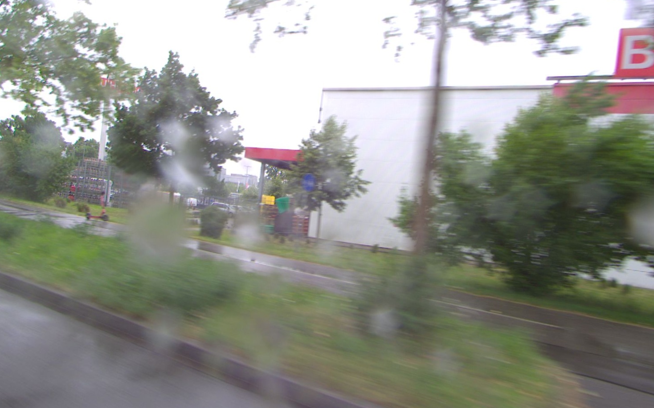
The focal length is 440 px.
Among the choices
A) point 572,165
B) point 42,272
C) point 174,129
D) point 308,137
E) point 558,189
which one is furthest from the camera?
point 174,129

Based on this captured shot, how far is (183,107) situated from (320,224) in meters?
11.7

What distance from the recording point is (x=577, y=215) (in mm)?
10053

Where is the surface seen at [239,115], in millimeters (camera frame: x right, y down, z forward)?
(-5774, -5594, 28783)

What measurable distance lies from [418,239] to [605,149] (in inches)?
225

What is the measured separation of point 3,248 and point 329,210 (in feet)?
63.6

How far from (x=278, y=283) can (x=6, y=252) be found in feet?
16.7

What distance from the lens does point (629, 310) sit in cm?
1044

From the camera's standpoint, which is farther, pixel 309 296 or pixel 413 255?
pixel 309 296

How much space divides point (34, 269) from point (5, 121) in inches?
2009

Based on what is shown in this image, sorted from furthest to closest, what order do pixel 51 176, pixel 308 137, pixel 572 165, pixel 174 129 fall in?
pixel 174 129, pixel 51 176, pixel 308 137, pixel 572 165

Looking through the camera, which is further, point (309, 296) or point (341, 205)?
point (341, 205)

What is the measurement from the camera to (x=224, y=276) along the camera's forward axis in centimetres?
634

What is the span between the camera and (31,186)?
88.6 feet

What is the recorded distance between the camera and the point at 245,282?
7.63 metres

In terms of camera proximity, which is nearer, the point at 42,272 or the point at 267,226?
the point at 42,272

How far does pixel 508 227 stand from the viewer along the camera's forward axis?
1051cm

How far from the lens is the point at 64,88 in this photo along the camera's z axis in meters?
14.2

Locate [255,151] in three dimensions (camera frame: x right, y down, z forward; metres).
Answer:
(-5.92, -4.09, 35.64)

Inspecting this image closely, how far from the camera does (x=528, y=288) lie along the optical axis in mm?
11738

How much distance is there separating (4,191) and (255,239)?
1921 centimetres

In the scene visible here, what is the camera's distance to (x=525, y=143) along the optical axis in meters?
10.6

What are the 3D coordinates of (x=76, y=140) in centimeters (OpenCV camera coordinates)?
(-788, -191, 1340)
